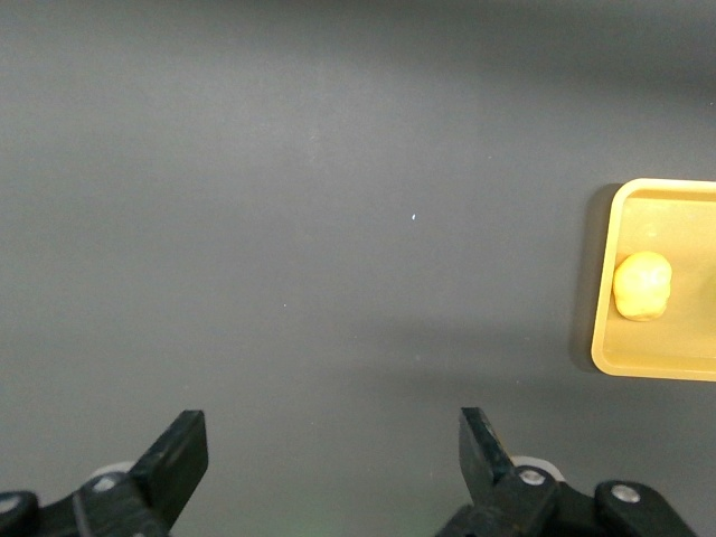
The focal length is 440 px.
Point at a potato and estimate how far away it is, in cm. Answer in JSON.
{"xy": [642, 285], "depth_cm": 54.2}
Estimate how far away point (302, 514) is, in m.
0.669
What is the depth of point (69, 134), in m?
0.595
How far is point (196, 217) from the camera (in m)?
0.605
